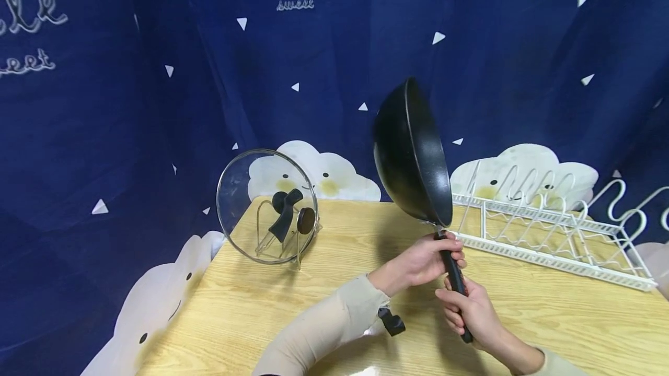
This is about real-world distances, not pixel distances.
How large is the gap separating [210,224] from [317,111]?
433 millimetres

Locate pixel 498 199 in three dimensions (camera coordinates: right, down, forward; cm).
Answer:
(47.0, 3.7, 70.6)

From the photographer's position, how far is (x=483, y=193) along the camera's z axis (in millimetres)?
729

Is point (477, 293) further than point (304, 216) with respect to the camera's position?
No

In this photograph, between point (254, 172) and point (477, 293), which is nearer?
point (477, 293)

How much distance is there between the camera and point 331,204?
817mm

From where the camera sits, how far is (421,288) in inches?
21.69

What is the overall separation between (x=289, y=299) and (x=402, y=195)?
1.203ft

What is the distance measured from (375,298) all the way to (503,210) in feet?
1.793

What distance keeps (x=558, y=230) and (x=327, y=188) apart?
24.78 inches

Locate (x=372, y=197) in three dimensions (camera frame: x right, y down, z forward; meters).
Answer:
(0.131, 0.034, 0.810)

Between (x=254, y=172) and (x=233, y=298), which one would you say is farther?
(x=254, y=172)

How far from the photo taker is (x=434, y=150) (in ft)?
1.863

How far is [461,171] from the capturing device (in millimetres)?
710

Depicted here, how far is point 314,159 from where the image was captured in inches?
30.06

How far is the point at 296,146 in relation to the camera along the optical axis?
0.733 m

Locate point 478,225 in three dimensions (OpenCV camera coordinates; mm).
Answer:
(401, 116, 683)

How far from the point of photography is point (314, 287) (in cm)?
57.4

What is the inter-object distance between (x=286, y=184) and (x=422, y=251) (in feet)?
1.793

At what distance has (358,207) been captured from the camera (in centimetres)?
80.1

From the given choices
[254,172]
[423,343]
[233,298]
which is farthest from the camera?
[254,172]

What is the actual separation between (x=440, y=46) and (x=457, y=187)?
0.414 metres

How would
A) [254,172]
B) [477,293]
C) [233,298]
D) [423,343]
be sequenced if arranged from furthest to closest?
[254,172]
[233,298]
[423,343]
[477,293]
